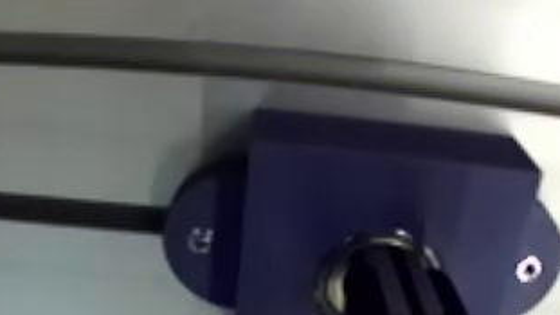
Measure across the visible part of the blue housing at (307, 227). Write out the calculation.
Actual size ≈ 10.2 cm
Edges: (167, 247), (534, 197)
Size in the image = √((534 - 167)² + (247 - 197)²) = 370 px
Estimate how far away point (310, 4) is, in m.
0.172
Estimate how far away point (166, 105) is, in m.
0.186
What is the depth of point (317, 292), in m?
0.181
